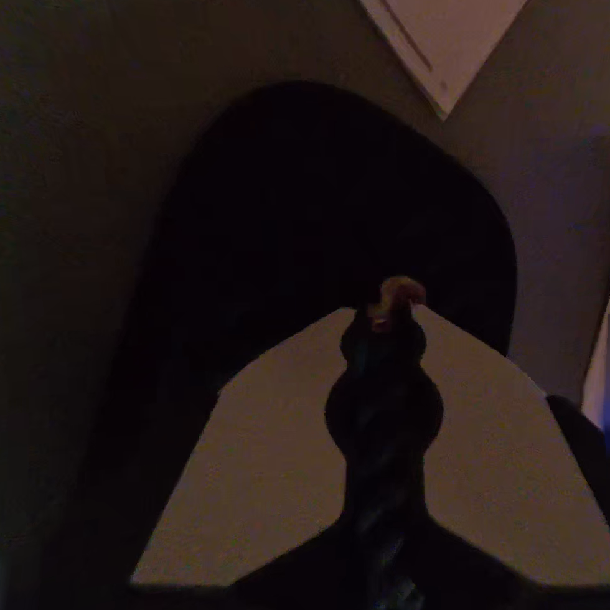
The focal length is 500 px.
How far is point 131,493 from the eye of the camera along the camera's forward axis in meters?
0.08

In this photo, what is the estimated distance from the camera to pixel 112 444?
4.91 inches

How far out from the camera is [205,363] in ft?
0.43

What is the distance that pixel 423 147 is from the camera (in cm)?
16.5

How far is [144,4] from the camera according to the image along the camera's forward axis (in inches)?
5.51

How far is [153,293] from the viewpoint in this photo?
13.1 centimetres

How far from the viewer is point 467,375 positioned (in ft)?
0.31
